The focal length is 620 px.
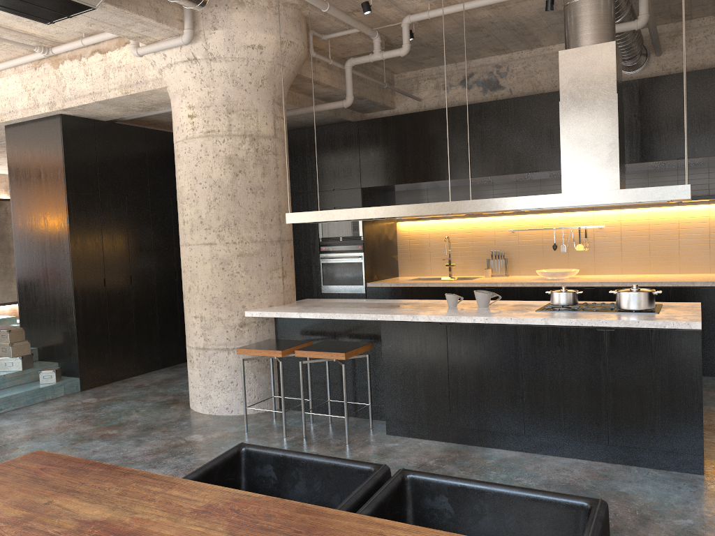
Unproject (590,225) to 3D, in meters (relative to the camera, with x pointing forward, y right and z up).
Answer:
(7.55, 2.84, 0.52)

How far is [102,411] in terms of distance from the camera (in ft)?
19.5

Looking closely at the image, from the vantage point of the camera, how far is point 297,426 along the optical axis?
5.16 meters

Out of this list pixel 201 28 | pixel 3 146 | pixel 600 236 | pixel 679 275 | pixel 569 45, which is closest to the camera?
pixel 569 45

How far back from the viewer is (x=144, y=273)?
7593 millimetres

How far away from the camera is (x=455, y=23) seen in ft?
21.8

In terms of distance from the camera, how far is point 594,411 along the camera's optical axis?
13.3ft

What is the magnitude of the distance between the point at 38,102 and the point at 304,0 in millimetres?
3153

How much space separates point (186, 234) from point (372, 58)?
2.60m

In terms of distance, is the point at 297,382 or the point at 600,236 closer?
the point at 297,382

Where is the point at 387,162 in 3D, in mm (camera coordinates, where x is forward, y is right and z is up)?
(7691, 377, 1314)

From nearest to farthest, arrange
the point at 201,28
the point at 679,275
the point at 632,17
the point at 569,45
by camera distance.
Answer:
1. the point at 569,45
2. the point at 201,28
3. the point at 632,17
4. the point at 679,275

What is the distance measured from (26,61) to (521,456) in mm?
6150

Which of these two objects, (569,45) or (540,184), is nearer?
(569,45)

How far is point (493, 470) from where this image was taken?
4.03 metres

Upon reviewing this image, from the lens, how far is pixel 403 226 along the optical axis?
875cm

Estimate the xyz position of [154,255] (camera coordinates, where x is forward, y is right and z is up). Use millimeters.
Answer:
(7742, -2536, 162)

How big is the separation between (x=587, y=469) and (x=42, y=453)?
3170 millimetres

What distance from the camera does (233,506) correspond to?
1897mm

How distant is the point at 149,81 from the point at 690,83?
5.21 m

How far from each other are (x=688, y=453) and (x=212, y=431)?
3.50m

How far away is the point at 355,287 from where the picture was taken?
804cm

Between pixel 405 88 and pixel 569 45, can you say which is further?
pixel 405 88
